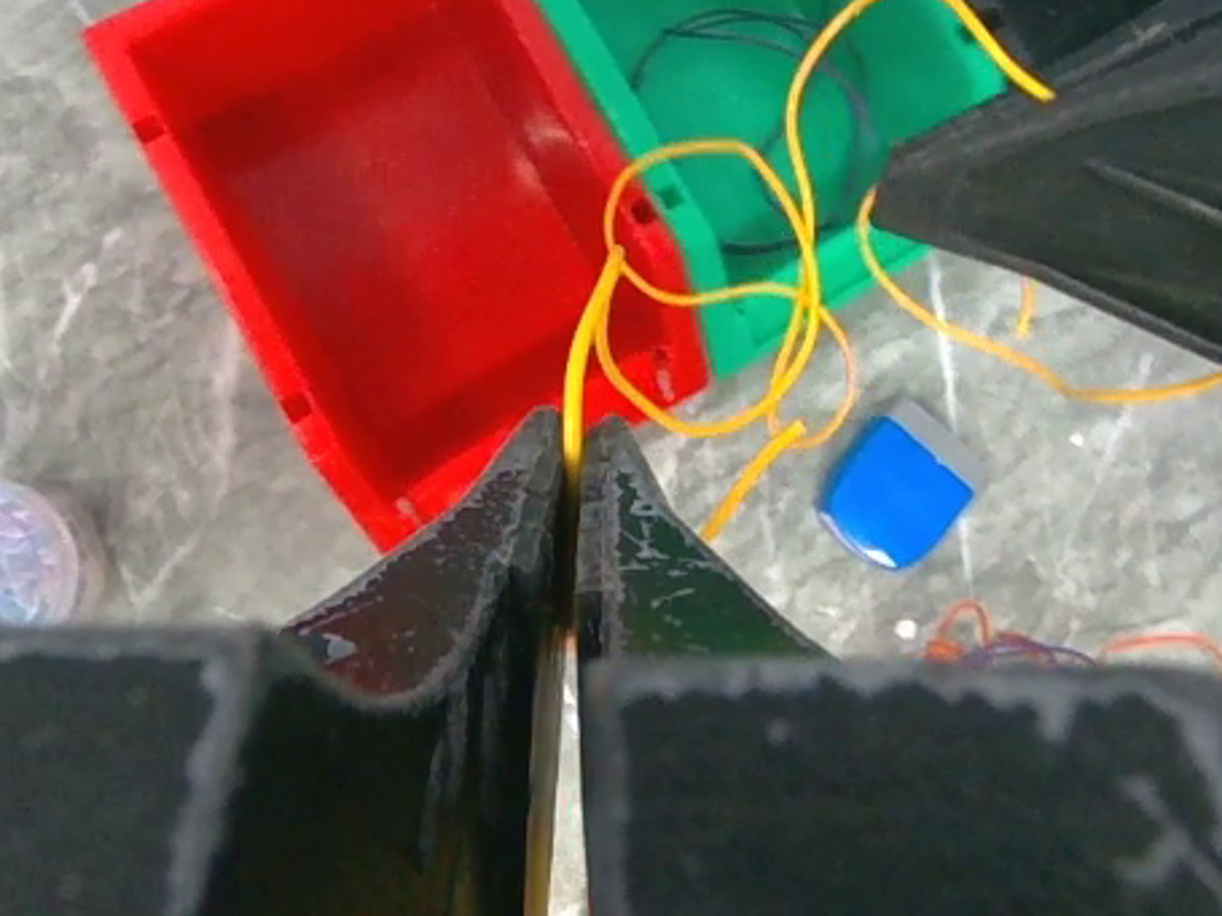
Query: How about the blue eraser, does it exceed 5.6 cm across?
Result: no
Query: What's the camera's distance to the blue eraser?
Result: Seen from the camera, the blue eraser lies at a depth of 40.2 cm.
